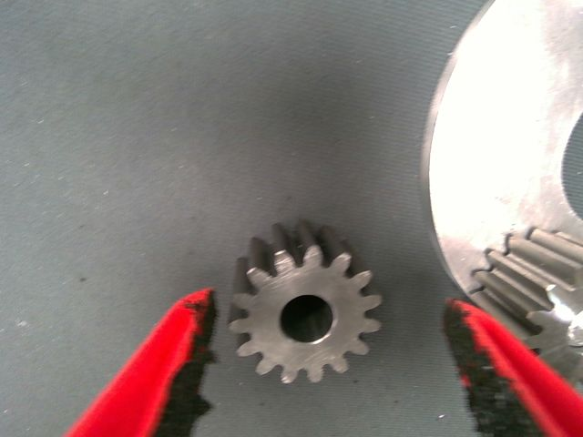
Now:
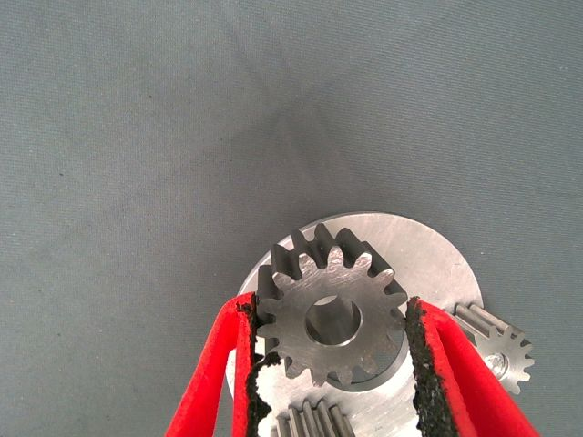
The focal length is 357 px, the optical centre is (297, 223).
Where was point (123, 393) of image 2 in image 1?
[265, 184]
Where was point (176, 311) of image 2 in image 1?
[369, 47]
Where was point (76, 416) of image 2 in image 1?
[190, 211]
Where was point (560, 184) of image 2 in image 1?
out of view
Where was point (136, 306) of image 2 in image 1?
[309, 25]
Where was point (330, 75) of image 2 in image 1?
out of view
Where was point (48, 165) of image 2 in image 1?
out of view
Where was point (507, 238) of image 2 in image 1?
out of view
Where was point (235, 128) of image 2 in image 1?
out of view
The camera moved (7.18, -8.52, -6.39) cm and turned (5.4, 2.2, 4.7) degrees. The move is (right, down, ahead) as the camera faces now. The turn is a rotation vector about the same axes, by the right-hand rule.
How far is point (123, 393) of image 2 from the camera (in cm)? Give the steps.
Same point in image 1: (265, 184)
Lens distortion: small
Without the rotation = (265, 184) rotated by (-5.4, -2.2, -4.7) degrees = (250, 221)
Disparity in y = 221 - 393 = -172 px
Pixels from centre = 221 - 223 = -2 px
Depth = (focal length · move down - pixels from centre · move ahead) / disparity = (357 · (-8.52) - (-2) · (-6.39)) / (-172) = (-3041.64 - 12.78) / (-172) = -3054.42 / (-172) = 17.8 cm
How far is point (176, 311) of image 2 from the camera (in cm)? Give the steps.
Same point in image 1: (369, 47)
Lens distortion: small
Without the rotation = (369, 47) rotated by (-5.4, -2.2, -4.7) degrees = (340, 84)
Disparity in y = 84 - 311 = -227 px
Pixels from centre = 84 - 223 = -139 px
Depth = (focal length · move down - pixels from centre · move ahead) / disparity = (357 · (-8.52) - (-139) · (-6.39)) / (-227) = (-3041.64 - 888.21) / (-227) = -3929.85 / (-227) = 17.3 cm
